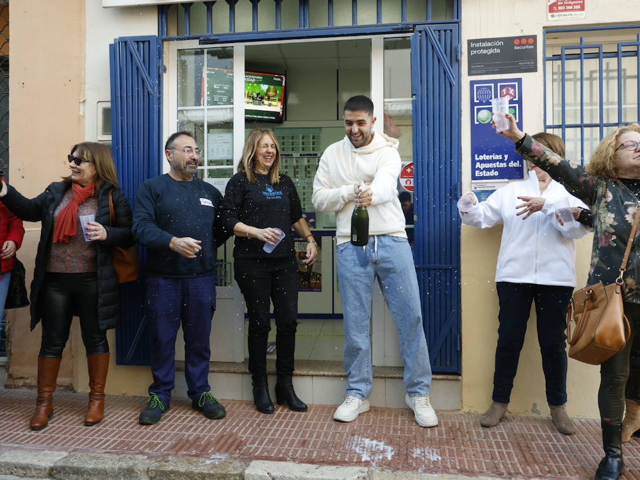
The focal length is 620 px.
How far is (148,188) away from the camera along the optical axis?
4.58 m

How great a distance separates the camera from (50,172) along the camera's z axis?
211 inches

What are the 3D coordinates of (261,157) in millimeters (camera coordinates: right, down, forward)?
(-444, -621, 4628)

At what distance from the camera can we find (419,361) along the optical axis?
4.51m

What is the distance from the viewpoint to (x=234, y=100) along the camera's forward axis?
5328 millimetres

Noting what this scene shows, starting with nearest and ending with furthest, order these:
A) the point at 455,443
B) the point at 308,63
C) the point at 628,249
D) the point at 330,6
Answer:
the point at 628,249 → the point at 455,443 → the point at 330,6 → the point at 308,63

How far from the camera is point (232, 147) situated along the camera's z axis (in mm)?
5310

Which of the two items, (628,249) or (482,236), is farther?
(482,236)

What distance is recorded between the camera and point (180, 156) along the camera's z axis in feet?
15.0

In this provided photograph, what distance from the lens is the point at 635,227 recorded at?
3.33 m

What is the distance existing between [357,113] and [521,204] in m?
1.31

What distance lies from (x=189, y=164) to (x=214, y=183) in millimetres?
713

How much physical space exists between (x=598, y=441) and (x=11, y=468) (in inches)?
150

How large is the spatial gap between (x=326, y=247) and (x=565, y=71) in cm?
370

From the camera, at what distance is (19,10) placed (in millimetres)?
5410

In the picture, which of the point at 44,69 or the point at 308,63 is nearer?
the point at 44,69

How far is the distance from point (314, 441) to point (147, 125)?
2.87 meters

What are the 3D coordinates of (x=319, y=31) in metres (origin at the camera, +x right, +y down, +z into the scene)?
(-0.01, -1.68, 4.95)

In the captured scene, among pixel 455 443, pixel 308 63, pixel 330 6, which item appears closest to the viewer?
pixel 455 443

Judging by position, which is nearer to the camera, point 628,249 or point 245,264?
point 628,249

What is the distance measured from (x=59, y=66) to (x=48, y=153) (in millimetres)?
765

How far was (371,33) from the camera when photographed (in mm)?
4937

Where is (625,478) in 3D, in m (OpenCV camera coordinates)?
(1.72, 1.34, 3.51)
